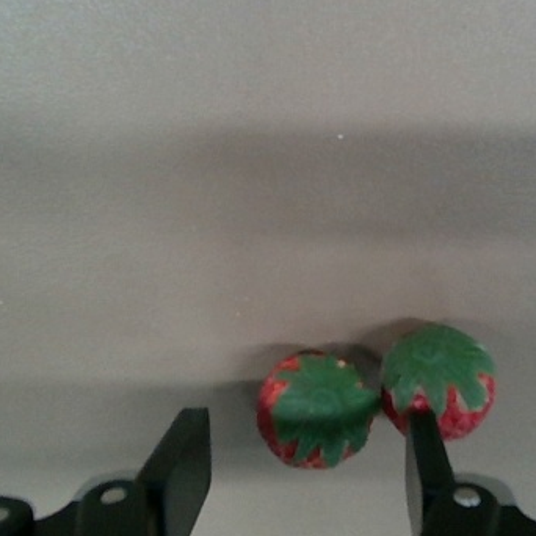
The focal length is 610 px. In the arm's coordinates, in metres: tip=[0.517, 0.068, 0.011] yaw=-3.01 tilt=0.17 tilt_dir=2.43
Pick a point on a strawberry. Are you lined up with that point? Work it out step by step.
Strawberry: pixel (439, 372)
Spot straight below the gripper: (311, 442)
Offset right in the picture ≈ 0.034 m
Offset up in the picture ≈ 0.021 m
Picture right, in the arm's axes = (cos(yaw), sin(yaw)) = (cos(-3.01), sin(-3.01)) = (-0.991, -0.131)
Picture up, in the arm's axes = (-sin(yaw), cos(yaw)) = (0.131, -0.991)
Move = offset right × picture right + offset up × picture up = 0.034 × (-0.991, -0.131) + 0.021 × (0.131, -0.991) = (-0.031, -0.025) m
Goal = tip + move = (0.517, 0.068) + (-0.031, -0.025) = (0.486, 0.043) m
Distance to move = √((-0.031)² + (-0.025)²) = 0.040 m
Lined up (within 0.02 m)? 0.040 ≥ 0.02, so no
